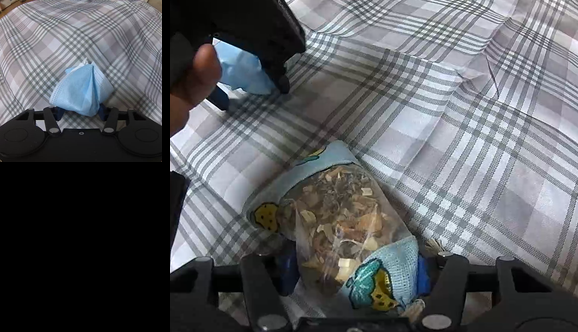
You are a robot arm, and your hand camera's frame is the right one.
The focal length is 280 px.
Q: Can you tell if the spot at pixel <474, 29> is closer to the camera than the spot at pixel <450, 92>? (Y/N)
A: N
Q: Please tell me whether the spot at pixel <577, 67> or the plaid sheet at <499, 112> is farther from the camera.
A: The spot at pixel <577, 67>
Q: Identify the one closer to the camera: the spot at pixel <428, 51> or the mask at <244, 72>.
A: The mask at <244, 72>
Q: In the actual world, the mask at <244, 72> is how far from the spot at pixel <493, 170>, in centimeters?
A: 20.1 centimeters
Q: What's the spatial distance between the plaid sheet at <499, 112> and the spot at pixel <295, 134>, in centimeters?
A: 15.5 centimeters
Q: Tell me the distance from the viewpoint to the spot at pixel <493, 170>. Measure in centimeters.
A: 17.1 centimeters
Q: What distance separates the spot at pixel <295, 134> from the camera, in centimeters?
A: 21.0 centimeters
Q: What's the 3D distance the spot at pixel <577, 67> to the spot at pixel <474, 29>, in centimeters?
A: 12.9 centimeters
